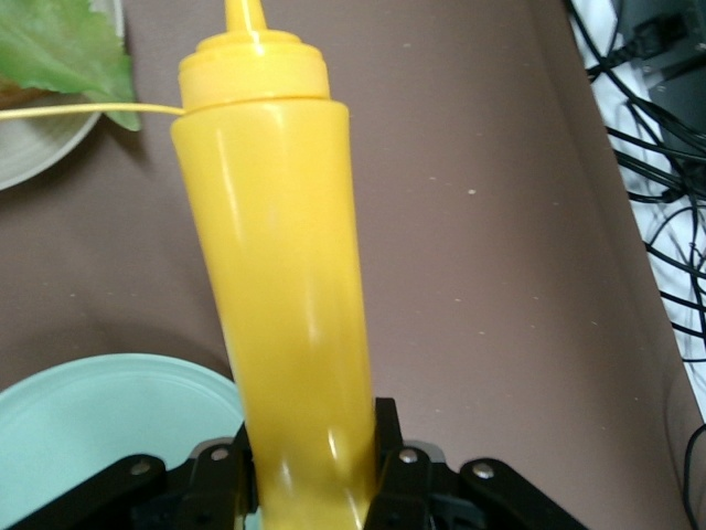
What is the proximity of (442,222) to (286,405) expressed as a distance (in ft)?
0.84

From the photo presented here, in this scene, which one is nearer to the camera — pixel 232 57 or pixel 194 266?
pixel 232 57

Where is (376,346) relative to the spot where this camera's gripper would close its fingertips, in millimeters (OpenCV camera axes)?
(26, 0, 157)

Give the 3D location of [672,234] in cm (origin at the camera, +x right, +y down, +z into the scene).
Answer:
(31.1, -3.2, 41.6)

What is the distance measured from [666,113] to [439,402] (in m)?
0.32

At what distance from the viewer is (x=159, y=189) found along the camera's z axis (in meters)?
0.27

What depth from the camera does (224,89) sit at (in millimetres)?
82

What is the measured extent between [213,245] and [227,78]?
0.110ft

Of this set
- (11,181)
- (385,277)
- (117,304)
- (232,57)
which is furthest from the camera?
(385,277)

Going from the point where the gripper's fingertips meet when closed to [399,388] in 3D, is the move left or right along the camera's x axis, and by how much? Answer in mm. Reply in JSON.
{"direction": "right", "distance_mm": 45}

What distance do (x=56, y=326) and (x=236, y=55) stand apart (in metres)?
0.24

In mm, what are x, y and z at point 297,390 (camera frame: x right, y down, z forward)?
(-14, 28, 98)

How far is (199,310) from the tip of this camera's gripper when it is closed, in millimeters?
148

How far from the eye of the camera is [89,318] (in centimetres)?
25.6

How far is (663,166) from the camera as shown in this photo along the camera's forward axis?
38.5cm

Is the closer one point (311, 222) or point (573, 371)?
point (311, 222)

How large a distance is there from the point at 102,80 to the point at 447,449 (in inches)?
13.73

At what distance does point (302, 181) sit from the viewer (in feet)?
0.28

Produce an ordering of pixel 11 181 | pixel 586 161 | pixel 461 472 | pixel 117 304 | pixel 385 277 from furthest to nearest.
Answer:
pixel 586 161
pixel 385 277
pixel 117 304
pixel 11 181
pixel 461 472

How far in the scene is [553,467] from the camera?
0.39 metres

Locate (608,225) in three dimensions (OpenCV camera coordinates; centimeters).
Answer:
(23.1, -3.8, 38.8)

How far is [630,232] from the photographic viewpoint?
398 mm

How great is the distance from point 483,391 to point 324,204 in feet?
1.02

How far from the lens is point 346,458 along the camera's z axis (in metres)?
0.11

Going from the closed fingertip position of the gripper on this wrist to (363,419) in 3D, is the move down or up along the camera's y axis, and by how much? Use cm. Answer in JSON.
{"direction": "up", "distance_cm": 2.0}

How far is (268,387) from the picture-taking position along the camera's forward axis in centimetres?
9.9

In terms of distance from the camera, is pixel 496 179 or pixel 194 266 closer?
pixel 194 266
